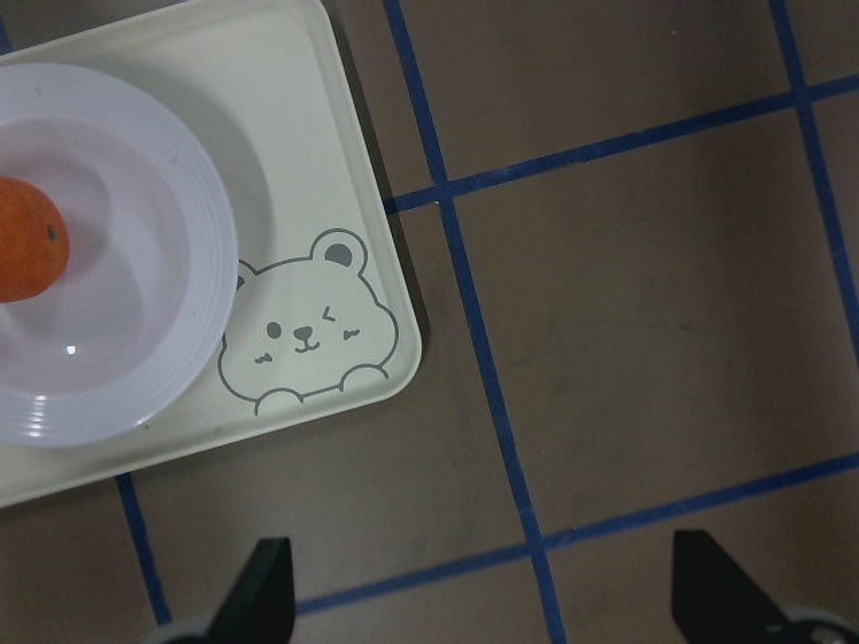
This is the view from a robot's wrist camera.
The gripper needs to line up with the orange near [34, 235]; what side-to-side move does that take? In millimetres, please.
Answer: 233 mm to the left
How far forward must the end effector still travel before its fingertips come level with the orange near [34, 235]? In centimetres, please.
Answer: ~19.2 cm
